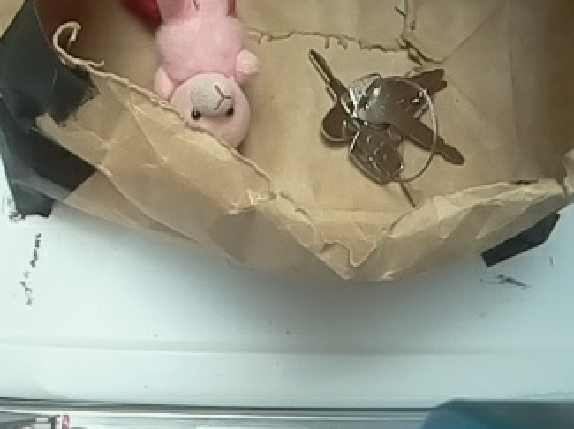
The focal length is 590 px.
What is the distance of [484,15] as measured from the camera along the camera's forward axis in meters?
0.319

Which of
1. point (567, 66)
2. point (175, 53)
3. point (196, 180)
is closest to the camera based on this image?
point (196, 180)

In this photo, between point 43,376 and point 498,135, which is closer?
point 43,376

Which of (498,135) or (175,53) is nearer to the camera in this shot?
(175,53)

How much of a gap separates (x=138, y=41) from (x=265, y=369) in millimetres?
175

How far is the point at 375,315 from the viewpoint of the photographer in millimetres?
292

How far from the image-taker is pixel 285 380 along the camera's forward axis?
0.281 meters

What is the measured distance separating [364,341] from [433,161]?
96 millimetres

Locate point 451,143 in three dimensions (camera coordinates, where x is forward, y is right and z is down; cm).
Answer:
(31.0, 8.2, -3.5)

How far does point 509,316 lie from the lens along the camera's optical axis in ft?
0.993

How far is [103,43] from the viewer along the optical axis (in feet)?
0.946

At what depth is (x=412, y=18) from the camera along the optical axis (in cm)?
31.4

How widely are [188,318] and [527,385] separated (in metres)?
0.168

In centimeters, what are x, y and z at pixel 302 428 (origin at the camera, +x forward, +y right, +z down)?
(28.0, 0.9, 10.2)

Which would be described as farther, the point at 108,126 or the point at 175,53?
the point at 175,53

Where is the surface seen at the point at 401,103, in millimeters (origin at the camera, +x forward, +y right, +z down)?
(306, 57, -55)

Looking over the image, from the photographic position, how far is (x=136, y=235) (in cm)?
28.1

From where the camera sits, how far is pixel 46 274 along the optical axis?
271 millimetres

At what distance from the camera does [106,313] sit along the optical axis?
0.896 feet

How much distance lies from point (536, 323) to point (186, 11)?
224 mm

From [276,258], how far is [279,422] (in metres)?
0.134

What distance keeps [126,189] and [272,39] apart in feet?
0.505

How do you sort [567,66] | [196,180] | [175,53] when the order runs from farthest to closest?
[567,66], [175,53], [196,180]
